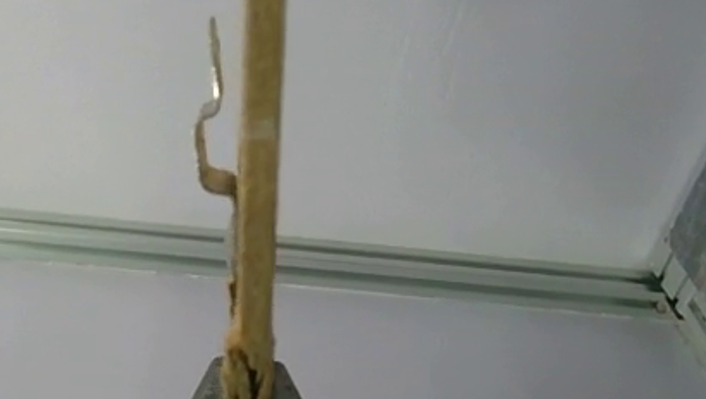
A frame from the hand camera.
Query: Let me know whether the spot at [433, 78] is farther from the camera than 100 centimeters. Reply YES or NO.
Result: NO
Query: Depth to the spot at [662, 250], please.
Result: 66.2 centimeters from the camera.
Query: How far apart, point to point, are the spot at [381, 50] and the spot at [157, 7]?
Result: It's about 16.5 centimeters.
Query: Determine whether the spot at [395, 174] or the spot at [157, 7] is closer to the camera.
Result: Looks like the spot at [157, 7].
